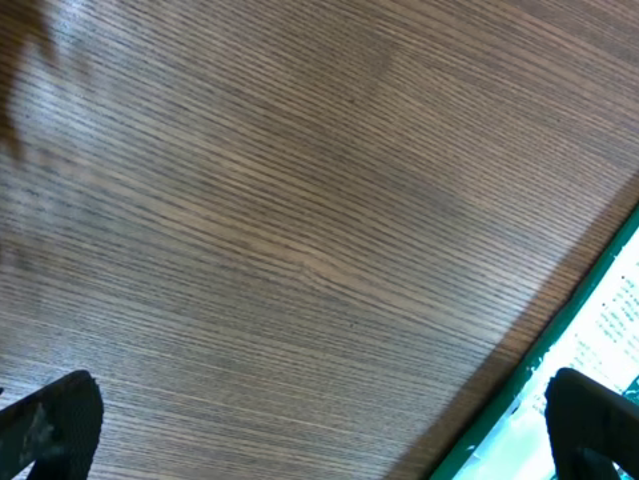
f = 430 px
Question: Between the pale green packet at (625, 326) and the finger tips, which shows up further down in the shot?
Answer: The finger tips.

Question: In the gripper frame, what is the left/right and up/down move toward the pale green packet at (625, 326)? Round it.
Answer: Right by 15 centimeters, then down by 6 centimeters.

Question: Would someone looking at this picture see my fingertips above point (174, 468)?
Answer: Yes.

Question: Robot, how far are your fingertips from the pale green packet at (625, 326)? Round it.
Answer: Roughly 19 centimeters.

